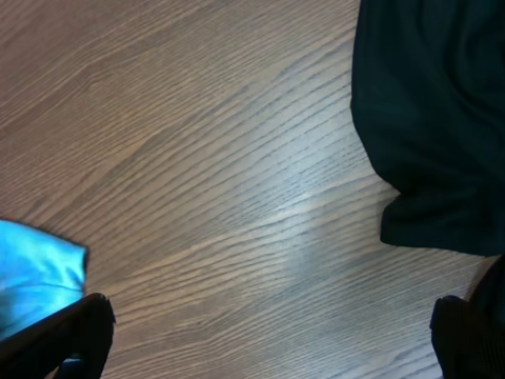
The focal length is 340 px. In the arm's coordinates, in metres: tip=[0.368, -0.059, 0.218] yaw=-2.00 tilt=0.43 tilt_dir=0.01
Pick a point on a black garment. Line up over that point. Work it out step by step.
Black garment: pixel (481, 96)
Where the gripper would land: (318, 215)
Error right in the picture ≈ 0.127 m
Error up in the picture ≈ 0.101 m
Picture right, in the arm's axes = (cos(yaw), sin(yaw)) = (cos(-2.00), sin(-2.00)) = (-0.416, -0.909)
Picture up, in the arm's axes = (-sin(yaw), cos(yaw)) = (0.909, -0.416)
Move = error right * picture right + error up * picture up = 0.127 * (-0.416, -0.909) + 0.101 * (0.909, -0.416) = (0.039, -0.157) m
New position = tip + move = (0.368, -0.059) + (0.039, -0.157) = (0.407, -0.216) m
Distance to move = sqrt(0.039^2 + (-0.157)^2) = 0.162 m
Lined up before moving (within 0.02 m)? 0.162 >= 0.02, so no
